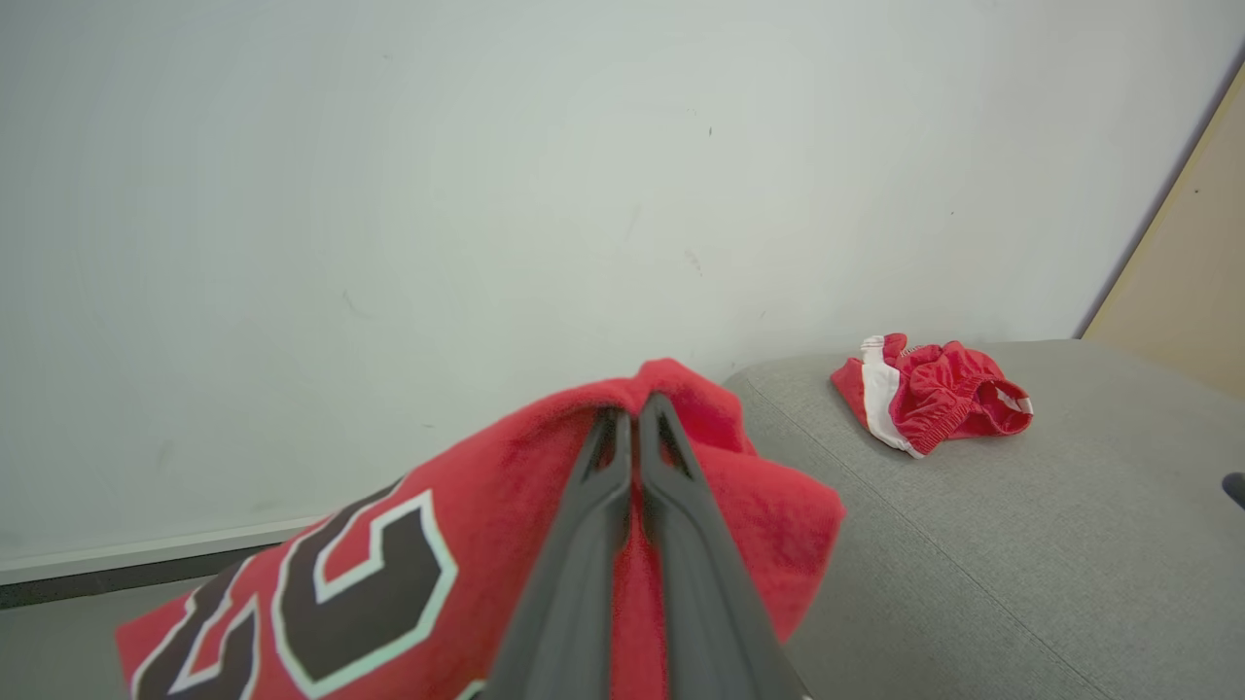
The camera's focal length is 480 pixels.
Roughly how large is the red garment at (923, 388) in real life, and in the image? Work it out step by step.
Real size ≈ 17.6 cm
Opposite edges: (871, 337), (973, 436)
Size in the image = sqrt((973 - 871)^2 + (436 - 337)^2) = 142 px
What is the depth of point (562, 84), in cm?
49.1
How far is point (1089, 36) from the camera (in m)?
0.759
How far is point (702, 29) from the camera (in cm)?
52.2
